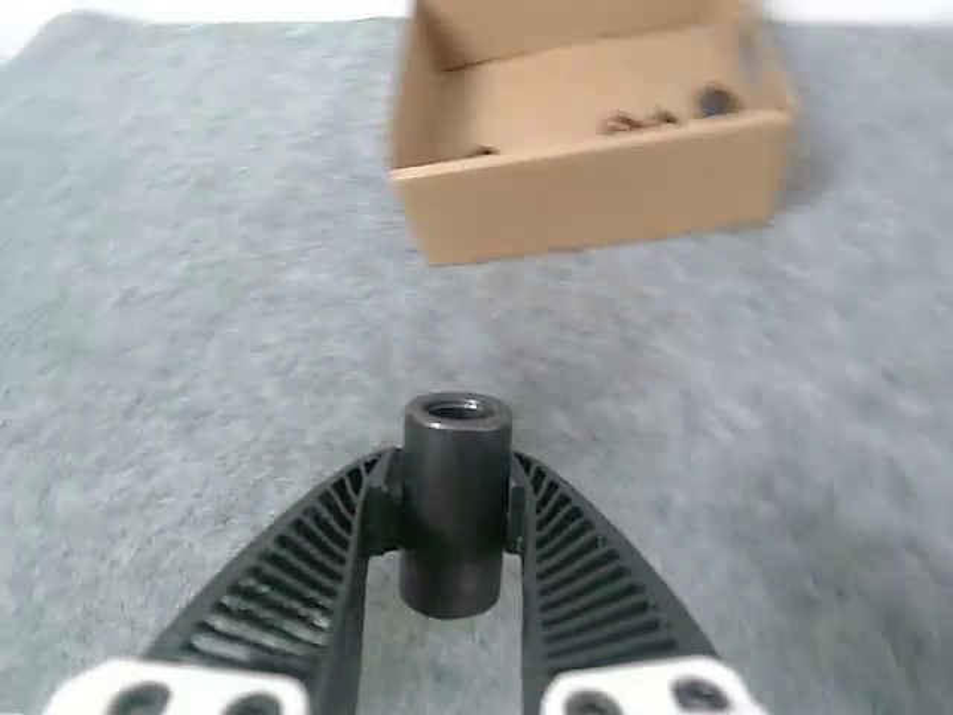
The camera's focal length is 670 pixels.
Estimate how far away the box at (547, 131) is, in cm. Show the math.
Real size ≈ 19.5 cm
Edge pixels: (392, 131), (788, 131)
Apparent size = 788 - 392 = 396 px
Depth = focal length × real size / apparent size = 670 × 19.5 / 396 = 33.0 cm
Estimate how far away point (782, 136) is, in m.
0.301
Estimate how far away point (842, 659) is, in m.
0.242
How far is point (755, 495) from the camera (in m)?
0.278
